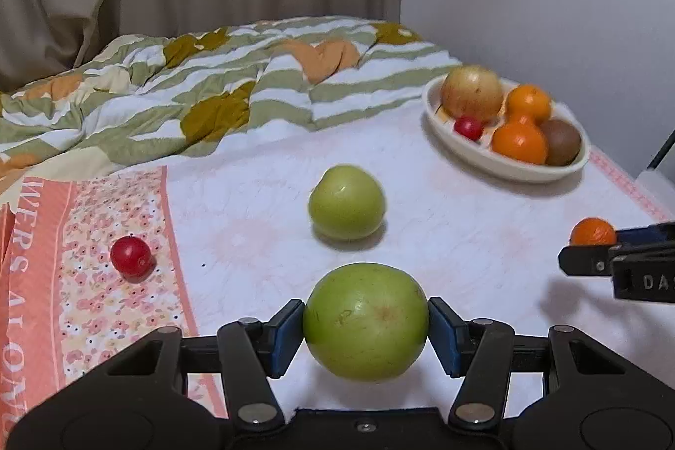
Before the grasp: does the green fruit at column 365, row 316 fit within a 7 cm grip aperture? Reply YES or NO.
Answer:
YES
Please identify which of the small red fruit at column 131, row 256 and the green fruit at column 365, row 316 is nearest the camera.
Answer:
green fruit
